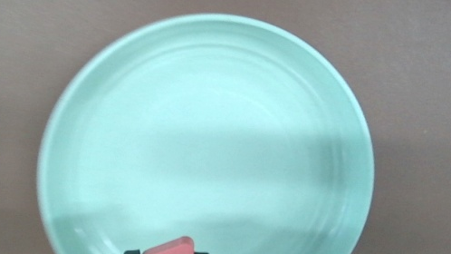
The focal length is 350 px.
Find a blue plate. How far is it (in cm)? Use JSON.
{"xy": [210, 129], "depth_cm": 22.1}
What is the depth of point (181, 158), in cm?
22.4
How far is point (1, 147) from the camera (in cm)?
22.2
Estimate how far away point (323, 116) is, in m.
0.215
